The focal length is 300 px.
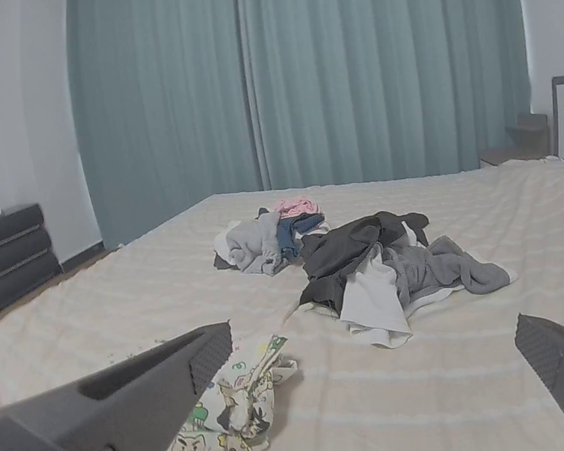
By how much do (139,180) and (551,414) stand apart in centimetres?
257.3

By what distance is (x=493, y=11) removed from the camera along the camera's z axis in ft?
3.968

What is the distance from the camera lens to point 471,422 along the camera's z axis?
0.295 meters

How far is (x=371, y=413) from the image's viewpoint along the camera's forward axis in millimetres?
362

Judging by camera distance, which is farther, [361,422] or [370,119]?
[370,119]

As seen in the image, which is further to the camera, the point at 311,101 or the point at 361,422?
the point at 311,101

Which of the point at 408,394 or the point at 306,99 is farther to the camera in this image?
the point at 306,99

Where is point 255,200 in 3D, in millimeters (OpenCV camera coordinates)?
(-134, -122, 1577)

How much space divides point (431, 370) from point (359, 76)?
5.358 ft

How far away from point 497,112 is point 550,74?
0.417 meters

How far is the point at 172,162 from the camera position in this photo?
2197mm

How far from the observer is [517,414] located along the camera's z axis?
27.2 cm

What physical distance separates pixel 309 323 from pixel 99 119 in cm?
240.2

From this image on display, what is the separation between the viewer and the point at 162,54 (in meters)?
1.893

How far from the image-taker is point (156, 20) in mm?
1812

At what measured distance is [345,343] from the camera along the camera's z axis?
1.638 ft

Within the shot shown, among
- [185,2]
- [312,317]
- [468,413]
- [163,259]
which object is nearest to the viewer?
[468,413]

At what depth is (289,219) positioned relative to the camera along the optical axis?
87.5cm

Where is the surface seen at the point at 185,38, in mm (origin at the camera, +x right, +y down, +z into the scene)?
(-702, -1185, 1805)

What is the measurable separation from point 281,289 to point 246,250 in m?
0.182

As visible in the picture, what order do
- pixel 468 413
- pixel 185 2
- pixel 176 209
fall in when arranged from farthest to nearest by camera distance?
pixel 176 209 > pixel 185 2 > pixel 468 413

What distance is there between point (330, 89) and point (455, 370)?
164.7cm

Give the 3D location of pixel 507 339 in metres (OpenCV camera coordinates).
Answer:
(0.331, 0.193, 0.380)
